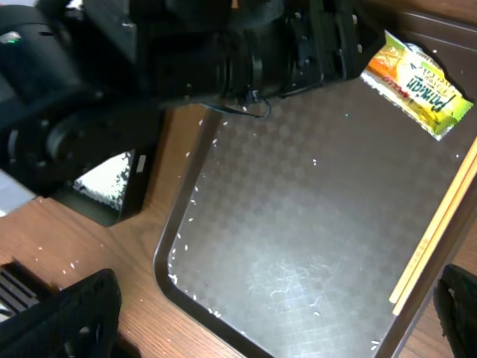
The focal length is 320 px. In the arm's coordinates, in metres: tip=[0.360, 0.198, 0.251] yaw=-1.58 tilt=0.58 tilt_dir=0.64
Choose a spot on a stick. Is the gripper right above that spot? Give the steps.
Stick: pixel (444, 205)
Going straight down, the gripper lands at: (364, 216)
Gap right in the picture ≈ 0.074 m
Gap up in the picture ≈ 0.014 m
Picture right, in the arm's axes = (cos(yaw), sin(yaw)) = (cos(-1.58), sin(-1.58)) = (-0.009, -1.000)
Picture up, in the arm's axes = (-sin(yaw), cos(yaw)) = (1.000, -0.009)
Move = gap right × picture right + gap up × picture up = 0.074 × (-0.009, -1.000) + 0.014 × (1.000, -0.009) = (0.013, -0.074) m
Goal = tip + move = (0.360, 0.198) + (0.013, -0.074) = (0.373, 0.124) m
Distance to move = √(0.013² + (-0.074)²) = 0.075 m
Lined up (within 0.02 m)? 0.075 ≥ 0.02, so no
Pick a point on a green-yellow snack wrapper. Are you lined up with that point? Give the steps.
Green-yellow snack wrapper: pixel (404, 74)
Going straight down, the gripper lands at: (364, 216)
Gap right in the picture ≈ 0.039 m
Gap up in the picture ≈ 0.140 m
Picture right, in the arm's axes = (cos(yaw), sin(yaw)) = (cos(-1.58), sin(-1.58)) = (-0.009, -1.000)
Picture up, in the arm's axes = (-sin(yaw), cos(yaw)) = (1.000, -0.009)
Move = gap right × picture right + gap up × picture up = 0.039 × (-0.009, -1.000) + 0.140 × (1.000, -0.009) = (0.140, -0.040) m
Goal = tip + move = (0.360, 0.198) + (0.140, -0.040) = (0.500, 0.158) m
Distance to move = √(0.140² + (-0.040)²) = 0.146 m
Lined up (within 0.02 m)? 0.146 ≥ 0.02, so no
